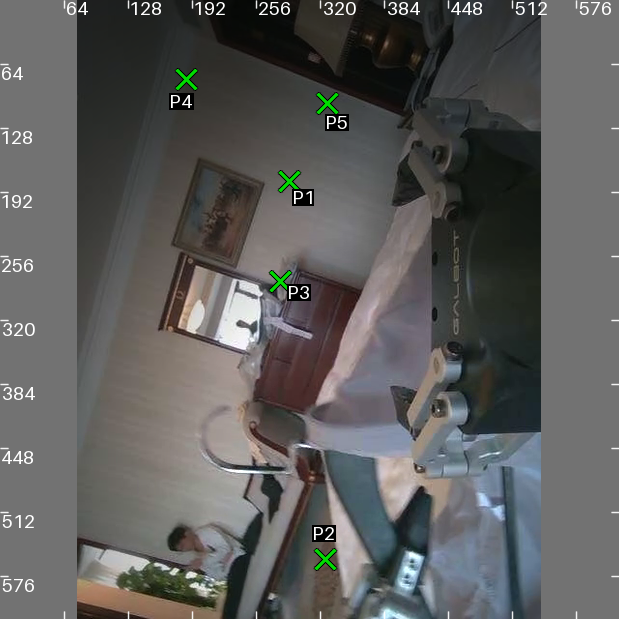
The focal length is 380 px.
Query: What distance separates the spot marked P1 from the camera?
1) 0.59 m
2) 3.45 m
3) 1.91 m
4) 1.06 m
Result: 2)
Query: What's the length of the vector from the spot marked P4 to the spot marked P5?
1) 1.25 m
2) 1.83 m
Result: 1)
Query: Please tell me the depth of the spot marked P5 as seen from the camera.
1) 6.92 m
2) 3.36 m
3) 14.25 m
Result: 2)
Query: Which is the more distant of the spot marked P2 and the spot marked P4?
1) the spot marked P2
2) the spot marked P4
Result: 2)
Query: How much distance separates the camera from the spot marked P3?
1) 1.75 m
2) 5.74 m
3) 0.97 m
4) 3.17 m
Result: 4)
